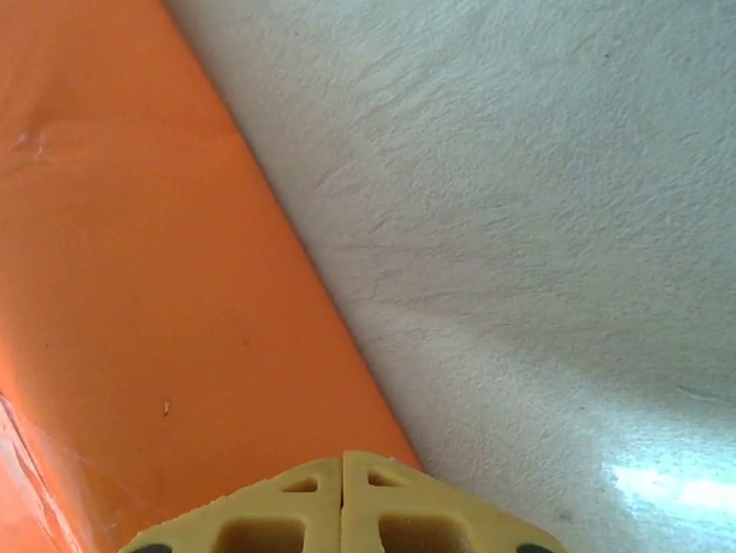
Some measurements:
Prompt: 5 centimetres — is the table @ 572,226 closer than that to the camera?
Response: No

Prompt: From the camera's point of view, which is nearer: the point at 339,81 or the point at 726,194?
Response: The point at 726,194

Prompt: Which is farther from the spot the photo was taken from, the point at 311,268 or the paper @ 79,226?
Response: The point at 311,268

